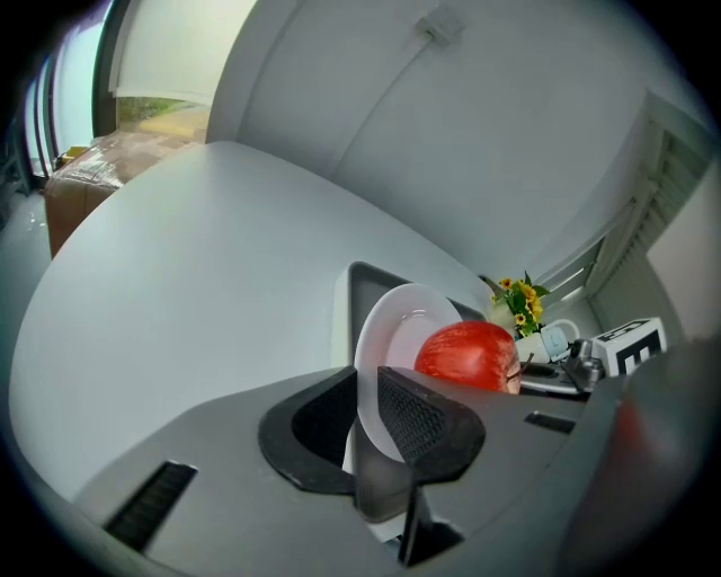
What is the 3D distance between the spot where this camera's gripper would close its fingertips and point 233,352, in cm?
10.9

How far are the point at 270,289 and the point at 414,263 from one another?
300mm

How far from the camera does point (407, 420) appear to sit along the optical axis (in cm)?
8.0

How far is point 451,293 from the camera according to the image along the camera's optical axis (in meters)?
0.396

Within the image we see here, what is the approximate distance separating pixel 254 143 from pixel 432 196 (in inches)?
22.17

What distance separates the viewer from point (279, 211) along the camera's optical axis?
22.8 cm

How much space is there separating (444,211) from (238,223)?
0.636 meters

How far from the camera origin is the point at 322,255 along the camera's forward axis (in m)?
0.226

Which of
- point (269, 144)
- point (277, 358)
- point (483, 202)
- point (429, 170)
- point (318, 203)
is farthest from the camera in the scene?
point (483, 202)

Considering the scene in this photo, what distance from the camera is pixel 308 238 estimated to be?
9.03 inches

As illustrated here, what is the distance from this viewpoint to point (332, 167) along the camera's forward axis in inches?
16.58

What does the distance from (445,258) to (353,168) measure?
15.89 inches

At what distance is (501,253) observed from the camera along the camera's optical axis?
788 millimetres

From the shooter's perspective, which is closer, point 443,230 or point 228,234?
point 228,234

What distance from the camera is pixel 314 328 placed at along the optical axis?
0.163 meters

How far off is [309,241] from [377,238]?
160 millimetres

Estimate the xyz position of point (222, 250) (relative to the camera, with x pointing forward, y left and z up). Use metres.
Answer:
(0.148, 0.146, 0.039)

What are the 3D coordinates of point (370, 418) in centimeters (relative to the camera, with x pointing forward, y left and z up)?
(10.8, -0.6, -9.8)

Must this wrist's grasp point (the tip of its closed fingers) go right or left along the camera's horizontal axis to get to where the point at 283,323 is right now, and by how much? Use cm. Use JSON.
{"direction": "left", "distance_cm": 8.1}

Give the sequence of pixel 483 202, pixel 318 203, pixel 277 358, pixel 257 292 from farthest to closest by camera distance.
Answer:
pixel 483 202
pixel 318 203
pixel 257 292
pixel 277 358

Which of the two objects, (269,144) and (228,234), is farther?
(269,144)

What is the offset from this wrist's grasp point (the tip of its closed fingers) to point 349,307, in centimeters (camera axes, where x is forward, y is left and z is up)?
(5.0, 1.9, 3.5)

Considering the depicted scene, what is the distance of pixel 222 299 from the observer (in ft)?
0.413

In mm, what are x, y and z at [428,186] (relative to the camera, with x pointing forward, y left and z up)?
(487, -219, 331)

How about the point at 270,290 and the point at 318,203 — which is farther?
the point at 318,203

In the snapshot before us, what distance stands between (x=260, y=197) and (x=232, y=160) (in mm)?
139

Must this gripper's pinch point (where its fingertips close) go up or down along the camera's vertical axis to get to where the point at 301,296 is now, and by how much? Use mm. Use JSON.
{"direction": "up", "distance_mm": 43}
